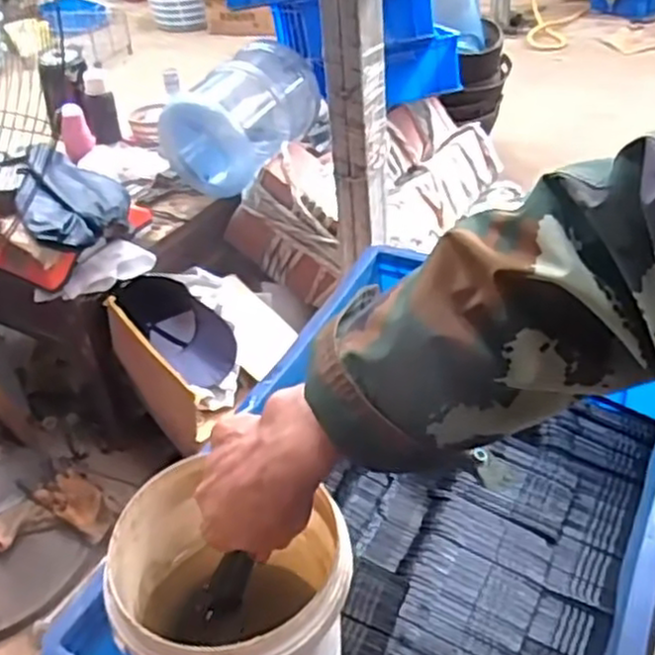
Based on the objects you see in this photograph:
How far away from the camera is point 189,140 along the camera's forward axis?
1.75m

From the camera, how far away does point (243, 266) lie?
1.99m

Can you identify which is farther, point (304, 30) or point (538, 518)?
point (304, 30)

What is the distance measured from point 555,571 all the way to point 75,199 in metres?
1.19

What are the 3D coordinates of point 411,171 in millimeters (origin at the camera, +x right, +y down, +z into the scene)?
(235, -442, 2027)

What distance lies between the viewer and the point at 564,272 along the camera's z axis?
0.33 m

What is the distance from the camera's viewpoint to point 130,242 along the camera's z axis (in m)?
1.65

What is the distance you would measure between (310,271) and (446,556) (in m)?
1.23

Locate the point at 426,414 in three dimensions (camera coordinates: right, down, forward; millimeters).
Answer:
(52, 45, 390)

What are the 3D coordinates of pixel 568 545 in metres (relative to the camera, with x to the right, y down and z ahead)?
(0.211, 0.190, 0.664)

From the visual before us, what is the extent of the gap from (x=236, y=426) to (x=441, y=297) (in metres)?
0.18

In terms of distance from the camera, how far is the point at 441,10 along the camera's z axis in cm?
249.0

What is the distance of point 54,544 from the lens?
1.49 m

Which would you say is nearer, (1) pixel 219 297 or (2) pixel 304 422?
(2) pixel 304 422

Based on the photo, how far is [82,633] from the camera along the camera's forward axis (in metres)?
0.52

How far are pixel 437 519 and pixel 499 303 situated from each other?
0.38m

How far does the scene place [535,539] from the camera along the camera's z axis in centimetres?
66.6

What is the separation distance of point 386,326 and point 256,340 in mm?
1203

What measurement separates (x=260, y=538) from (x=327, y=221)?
1297 mm

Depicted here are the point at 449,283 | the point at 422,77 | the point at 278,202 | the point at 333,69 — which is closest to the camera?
the point at 449,283

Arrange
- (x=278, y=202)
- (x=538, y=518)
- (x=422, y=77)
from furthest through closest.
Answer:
(x=422, y=77) > (x=278, y=202) > (x=538, y=518)

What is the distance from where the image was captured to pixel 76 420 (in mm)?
1917

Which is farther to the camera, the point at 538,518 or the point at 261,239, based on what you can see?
the point at 261,239
